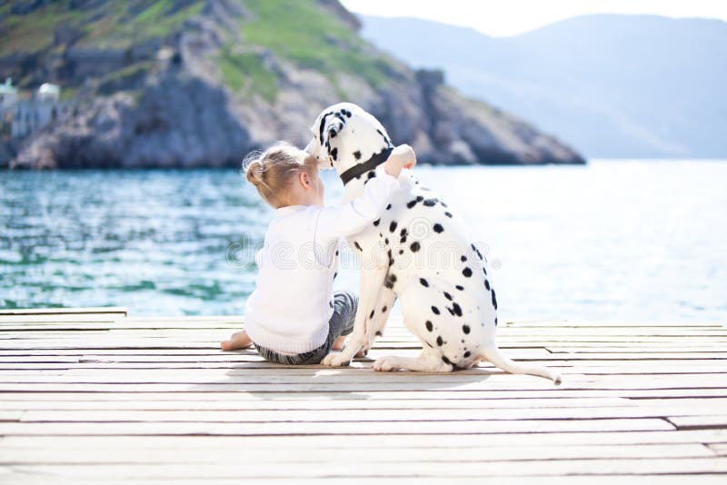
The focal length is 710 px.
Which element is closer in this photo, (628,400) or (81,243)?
(628,400)

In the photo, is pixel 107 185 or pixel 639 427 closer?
pixel 639 427

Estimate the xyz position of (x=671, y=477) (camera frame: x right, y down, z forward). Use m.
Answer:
(1.19, 0.91, 2.75)

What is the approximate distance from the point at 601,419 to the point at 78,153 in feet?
226

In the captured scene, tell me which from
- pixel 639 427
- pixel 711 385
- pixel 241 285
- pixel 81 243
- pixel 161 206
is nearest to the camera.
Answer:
pixel 639 427

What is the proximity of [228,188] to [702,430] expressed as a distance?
41.9 meters

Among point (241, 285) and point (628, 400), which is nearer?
point (628, 400)

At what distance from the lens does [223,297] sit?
13.6 metres

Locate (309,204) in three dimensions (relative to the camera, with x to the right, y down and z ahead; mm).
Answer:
(-333, -232, 4355)

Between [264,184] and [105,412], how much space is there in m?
1.59

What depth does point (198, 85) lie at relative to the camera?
231ft

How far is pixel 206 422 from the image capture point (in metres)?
3.24

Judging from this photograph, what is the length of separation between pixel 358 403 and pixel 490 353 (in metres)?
0.94

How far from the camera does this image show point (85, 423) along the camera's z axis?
3.22 m

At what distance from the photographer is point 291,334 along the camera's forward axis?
4203 mm

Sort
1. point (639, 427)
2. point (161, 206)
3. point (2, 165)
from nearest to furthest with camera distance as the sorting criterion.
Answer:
point (639, 427), point (161, 206), point (2, 165)

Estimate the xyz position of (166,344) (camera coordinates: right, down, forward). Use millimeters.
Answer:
(-1330, 691, 4781)

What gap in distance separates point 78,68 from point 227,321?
81331 mm

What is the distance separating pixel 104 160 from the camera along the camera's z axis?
220ft

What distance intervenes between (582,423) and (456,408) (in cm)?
60

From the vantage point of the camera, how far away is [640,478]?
2.74m

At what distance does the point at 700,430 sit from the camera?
129 inches

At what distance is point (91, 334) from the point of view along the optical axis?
5164 mm
